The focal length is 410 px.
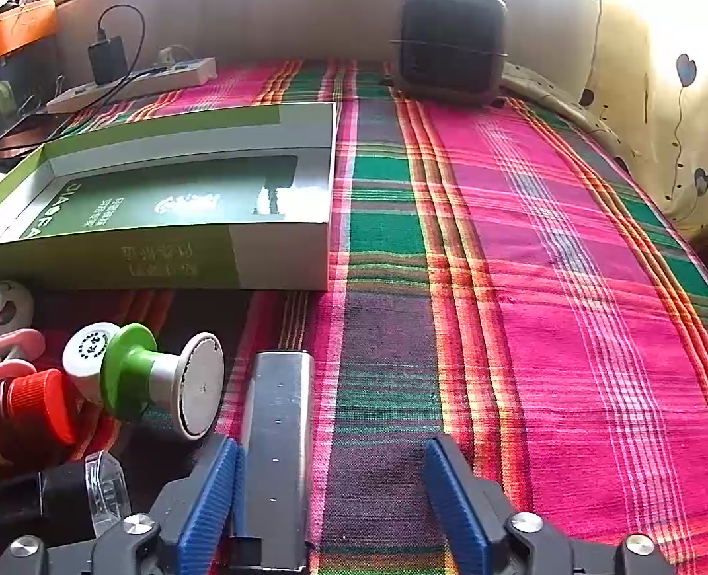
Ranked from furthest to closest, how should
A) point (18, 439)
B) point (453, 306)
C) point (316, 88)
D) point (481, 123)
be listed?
point (316, 88), point (481, 123), point (453, 306), point (18, 439)

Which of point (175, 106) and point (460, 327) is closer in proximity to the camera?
point (460, 327)

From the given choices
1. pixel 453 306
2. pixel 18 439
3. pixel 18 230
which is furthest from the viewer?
pixel 18 230

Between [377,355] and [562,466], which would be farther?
[377,355]

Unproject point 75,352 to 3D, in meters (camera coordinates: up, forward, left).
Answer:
(-0.021, 0.120, 0.100)

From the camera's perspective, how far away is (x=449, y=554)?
3.78 inches

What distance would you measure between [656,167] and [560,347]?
0.434 meters

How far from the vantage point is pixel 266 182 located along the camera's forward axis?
9.29 inches

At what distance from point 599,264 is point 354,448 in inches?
6.82

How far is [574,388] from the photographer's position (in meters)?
0.139

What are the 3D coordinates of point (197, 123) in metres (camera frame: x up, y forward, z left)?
(0.118, 0.254, 0.106)

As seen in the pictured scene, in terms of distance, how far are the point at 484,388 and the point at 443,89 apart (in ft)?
1.130

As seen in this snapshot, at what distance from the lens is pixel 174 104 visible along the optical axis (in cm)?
38.6

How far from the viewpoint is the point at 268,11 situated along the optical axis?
1.653 feet

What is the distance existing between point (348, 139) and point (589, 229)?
183 mm

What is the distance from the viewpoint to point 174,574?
5.6cm

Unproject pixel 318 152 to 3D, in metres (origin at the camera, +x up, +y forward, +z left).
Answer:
(0.093, 0.266, 0.023)

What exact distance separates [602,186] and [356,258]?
230 millimetres

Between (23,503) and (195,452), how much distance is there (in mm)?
60

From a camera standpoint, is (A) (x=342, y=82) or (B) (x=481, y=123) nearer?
(B) (x=481, y=123)

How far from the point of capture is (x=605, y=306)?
0.175 meters

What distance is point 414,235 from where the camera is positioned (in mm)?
204

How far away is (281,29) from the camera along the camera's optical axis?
52.2cm
